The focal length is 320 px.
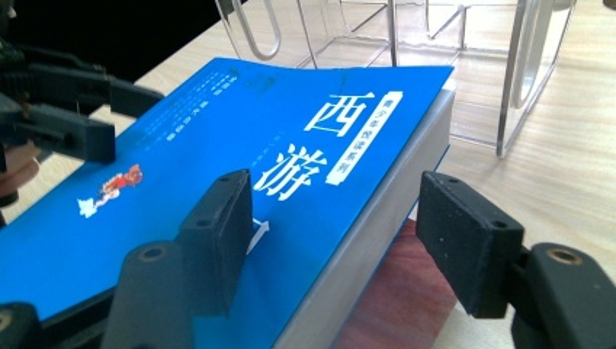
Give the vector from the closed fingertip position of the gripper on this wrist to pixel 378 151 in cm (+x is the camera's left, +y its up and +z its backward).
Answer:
(-1.9, 1.5, -1.1)

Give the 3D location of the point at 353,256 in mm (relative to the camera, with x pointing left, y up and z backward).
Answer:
(-14, -26, -98)

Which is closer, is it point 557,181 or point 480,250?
point 480,250

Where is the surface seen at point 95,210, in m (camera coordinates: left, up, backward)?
(0.101, -0.017, -0.150)

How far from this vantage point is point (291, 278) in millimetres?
83

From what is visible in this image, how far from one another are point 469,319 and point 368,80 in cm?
13.4

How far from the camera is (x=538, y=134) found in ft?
0.727

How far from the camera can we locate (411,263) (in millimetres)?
133

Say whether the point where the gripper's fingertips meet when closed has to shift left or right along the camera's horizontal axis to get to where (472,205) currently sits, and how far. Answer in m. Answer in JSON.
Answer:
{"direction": "right", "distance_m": 0.031}

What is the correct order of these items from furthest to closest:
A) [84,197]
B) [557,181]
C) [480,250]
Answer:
[557,181] → [84,197] → [480,250]

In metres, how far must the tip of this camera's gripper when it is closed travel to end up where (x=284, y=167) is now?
0.029

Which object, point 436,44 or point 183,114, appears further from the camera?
point 436,44

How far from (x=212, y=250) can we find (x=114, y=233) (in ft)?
0.311

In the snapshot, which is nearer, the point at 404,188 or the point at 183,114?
the point at 404,188

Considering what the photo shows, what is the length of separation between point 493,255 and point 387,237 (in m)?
0.061

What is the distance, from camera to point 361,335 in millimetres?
122

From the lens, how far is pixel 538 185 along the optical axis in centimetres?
19.8

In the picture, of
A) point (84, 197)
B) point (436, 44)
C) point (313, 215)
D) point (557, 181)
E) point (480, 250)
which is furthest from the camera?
point (436, 44)

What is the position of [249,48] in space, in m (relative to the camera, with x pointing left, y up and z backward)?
(0.058, 0.125, -0.315)

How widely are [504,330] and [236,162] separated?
0.512 feet

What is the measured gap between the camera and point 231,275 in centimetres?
7.5

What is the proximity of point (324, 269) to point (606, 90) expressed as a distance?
271 millimetres

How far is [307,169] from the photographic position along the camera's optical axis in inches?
5.07

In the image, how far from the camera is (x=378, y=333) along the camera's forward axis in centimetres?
12.0

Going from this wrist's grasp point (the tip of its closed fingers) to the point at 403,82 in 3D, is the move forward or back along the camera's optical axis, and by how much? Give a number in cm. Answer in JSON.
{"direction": "forward", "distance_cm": 3.6}

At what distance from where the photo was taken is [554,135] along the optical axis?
21.7cm

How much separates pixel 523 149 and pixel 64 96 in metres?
0.315
